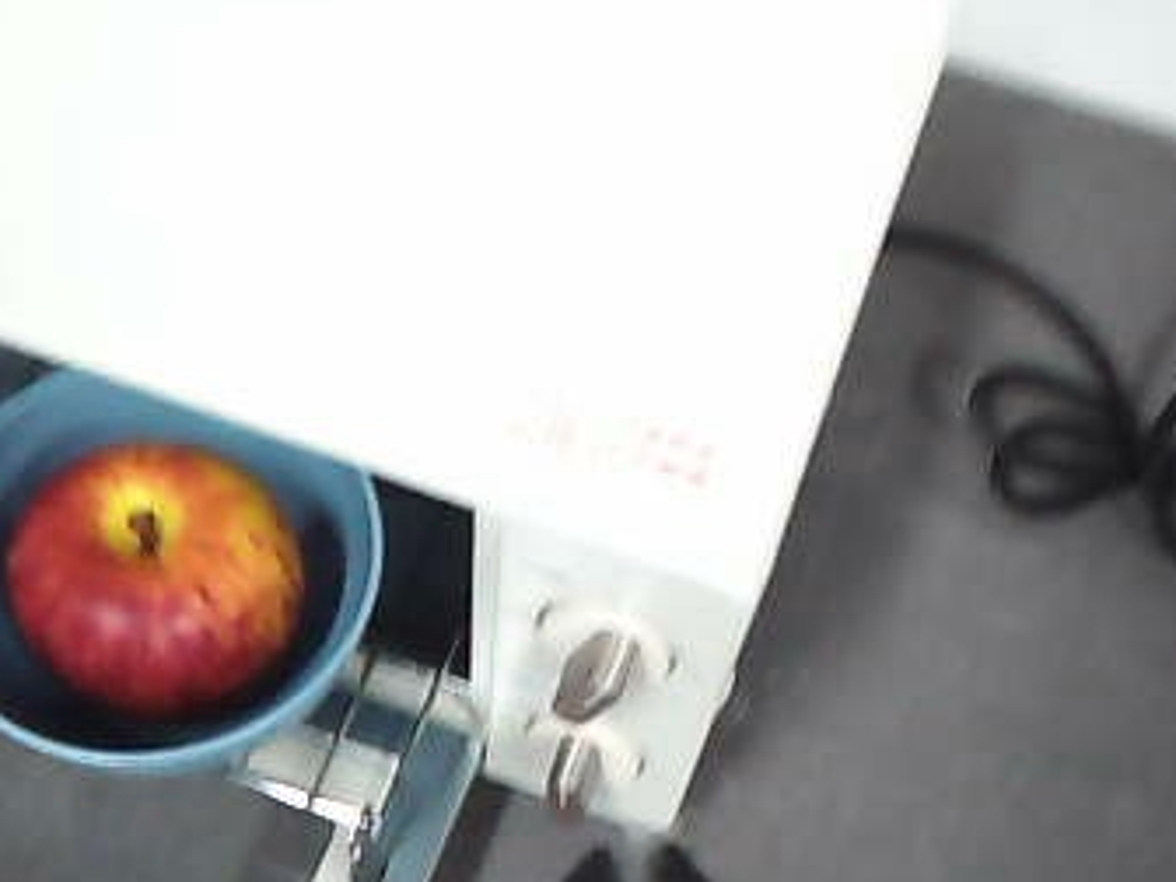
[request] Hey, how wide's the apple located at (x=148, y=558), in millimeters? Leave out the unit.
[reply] 71
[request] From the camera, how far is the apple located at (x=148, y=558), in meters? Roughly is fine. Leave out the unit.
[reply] 0.41
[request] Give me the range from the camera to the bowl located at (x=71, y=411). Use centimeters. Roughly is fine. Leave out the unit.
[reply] 44
